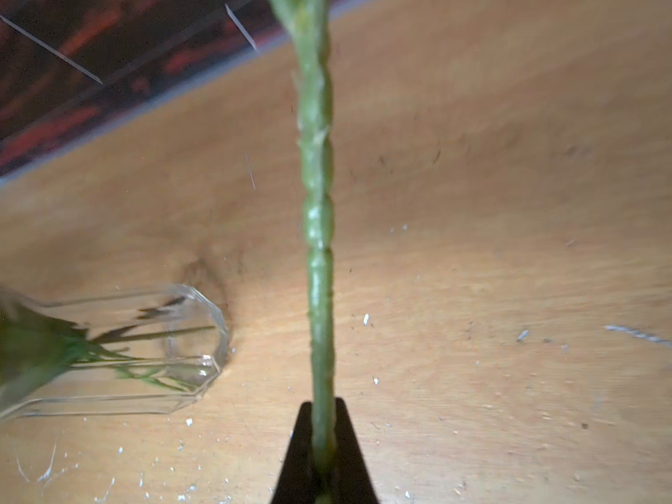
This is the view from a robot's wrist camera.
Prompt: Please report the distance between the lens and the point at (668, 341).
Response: 19 cm

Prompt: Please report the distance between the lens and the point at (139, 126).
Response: 42 cm

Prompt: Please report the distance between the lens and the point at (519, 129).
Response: 24 cm

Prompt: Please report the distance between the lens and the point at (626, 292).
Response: 20 cm

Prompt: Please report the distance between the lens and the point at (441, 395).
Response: 23 cm

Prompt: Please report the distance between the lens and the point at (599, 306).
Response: 21 cm

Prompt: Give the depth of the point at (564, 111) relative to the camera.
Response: 23 cm

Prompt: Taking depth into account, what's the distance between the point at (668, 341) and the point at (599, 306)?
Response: 3 cm

